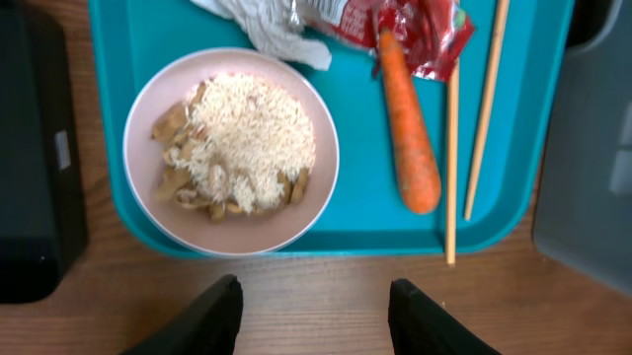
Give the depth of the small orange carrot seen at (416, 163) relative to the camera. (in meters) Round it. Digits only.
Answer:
0.22
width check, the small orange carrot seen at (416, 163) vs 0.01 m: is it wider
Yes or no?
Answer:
Yes.
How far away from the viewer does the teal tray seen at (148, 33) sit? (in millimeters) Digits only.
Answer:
201
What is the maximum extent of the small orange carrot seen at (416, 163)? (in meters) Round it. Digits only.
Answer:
0.12
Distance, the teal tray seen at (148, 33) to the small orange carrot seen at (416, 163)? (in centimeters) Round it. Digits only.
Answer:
19
